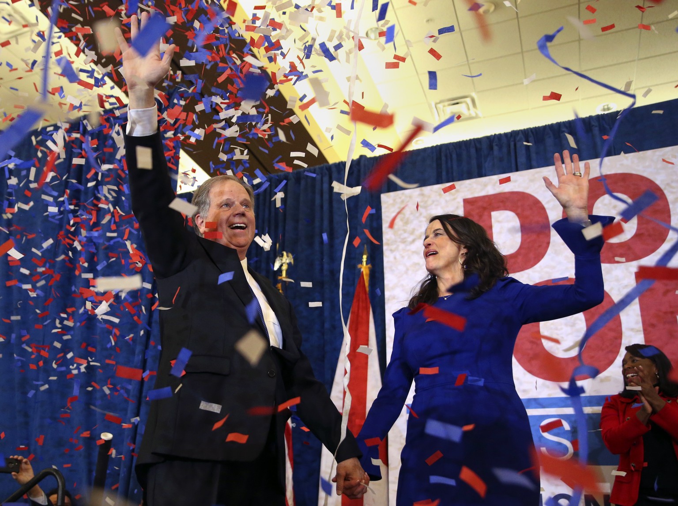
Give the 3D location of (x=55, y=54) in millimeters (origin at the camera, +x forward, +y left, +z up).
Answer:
(3676, 1804, 1262)

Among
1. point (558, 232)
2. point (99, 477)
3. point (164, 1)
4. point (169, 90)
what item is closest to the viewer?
point (558, 232)

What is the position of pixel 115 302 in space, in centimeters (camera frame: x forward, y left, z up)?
(433, 167, -37)

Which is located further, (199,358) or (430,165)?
(430,165)

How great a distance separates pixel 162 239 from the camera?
4.28 feet

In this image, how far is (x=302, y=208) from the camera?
15.0 feet

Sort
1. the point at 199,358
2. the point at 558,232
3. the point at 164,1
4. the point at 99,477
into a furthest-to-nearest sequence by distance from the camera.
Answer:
the point at 164,1
the point at 99,477
the point at 558,232
the point at 199,358

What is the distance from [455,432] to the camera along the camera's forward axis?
62.7 inches

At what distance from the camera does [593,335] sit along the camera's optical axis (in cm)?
329

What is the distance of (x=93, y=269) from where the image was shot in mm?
4617

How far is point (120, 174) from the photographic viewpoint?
448 cm

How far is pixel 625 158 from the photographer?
358 centimetres

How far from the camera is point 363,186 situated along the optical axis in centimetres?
438

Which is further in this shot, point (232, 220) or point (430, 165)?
point (430, 165)

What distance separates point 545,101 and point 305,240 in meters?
2.27

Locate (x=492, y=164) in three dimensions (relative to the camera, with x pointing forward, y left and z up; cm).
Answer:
(409, -109, 62)

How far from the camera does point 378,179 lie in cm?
421

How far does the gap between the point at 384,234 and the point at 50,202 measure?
2.81 metres

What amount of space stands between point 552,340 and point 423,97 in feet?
7.30

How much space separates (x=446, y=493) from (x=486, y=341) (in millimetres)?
430

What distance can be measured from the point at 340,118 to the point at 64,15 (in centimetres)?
227

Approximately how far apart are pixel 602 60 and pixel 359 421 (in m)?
3.11
